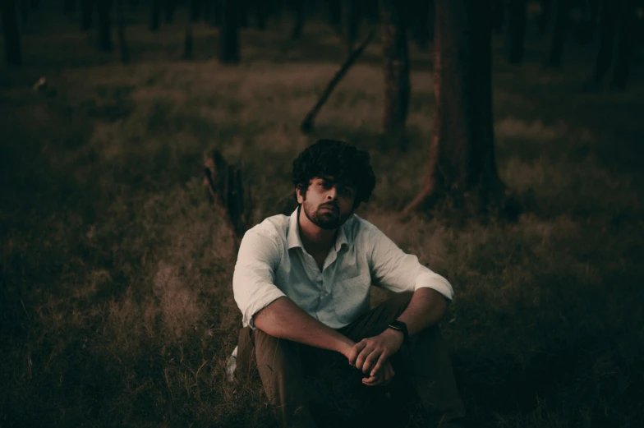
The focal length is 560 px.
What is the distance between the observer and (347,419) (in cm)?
322

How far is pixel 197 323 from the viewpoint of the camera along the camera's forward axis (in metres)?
3.93

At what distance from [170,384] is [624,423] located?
259 cm

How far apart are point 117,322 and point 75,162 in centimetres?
467

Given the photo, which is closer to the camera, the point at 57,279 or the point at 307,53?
the point at 57,279

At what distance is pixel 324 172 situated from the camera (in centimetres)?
316

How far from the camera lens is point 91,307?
426 cm

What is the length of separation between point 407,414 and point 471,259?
7.22ft

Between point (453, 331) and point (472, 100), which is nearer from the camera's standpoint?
point (453, 331)

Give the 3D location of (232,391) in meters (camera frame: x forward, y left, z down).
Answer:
(3.18, 0.50, 1.00)

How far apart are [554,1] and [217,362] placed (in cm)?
2308

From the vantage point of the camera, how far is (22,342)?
3725mm

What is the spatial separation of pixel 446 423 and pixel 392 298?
0.72 meters

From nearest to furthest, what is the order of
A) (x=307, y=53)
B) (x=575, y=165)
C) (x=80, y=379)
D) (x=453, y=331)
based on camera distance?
(x=80, y=379), (x=453, y=331), (x=575, y=165), (x=307, y=53)

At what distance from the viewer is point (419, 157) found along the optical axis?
28.4 ft

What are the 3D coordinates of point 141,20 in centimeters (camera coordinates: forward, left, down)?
(4134, 1322, -1421)

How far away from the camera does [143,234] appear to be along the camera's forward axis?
5641 mm

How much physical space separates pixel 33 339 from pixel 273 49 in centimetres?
2549

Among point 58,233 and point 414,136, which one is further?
point 414,136

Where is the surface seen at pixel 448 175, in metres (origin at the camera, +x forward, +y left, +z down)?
(6.31, -1.41, -0.43)

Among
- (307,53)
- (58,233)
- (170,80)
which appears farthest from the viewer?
(307,53)

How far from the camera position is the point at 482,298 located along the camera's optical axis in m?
4.52

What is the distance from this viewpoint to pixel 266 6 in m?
44.3
